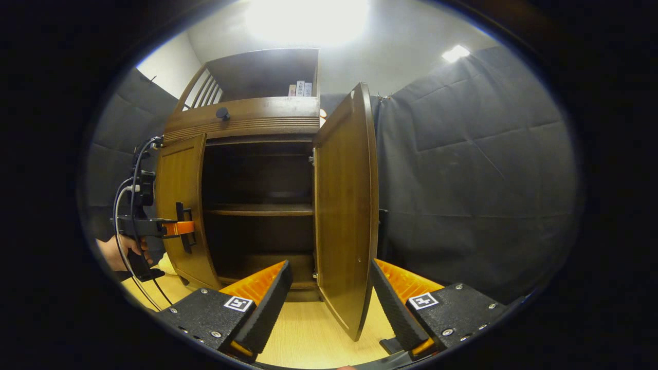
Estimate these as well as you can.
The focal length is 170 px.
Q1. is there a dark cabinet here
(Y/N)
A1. Y

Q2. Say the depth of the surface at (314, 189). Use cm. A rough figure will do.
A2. 42

